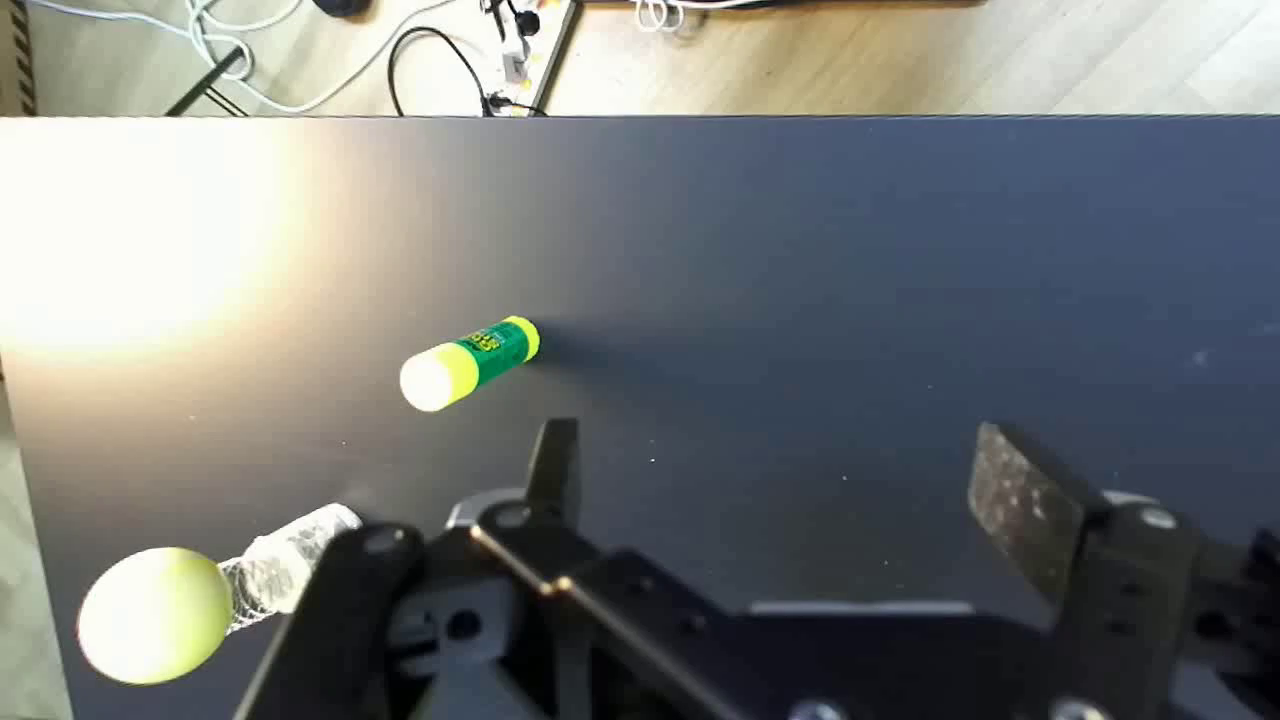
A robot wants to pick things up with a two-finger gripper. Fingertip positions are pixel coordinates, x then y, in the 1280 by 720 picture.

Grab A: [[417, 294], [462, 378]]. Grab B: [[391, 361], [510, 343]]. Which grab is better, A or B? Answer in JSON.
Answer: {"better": "B", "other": "finger_hits_object"}

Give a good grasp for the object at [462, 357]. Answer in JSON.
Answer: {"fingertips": [[432, 328], [474, 412]]}

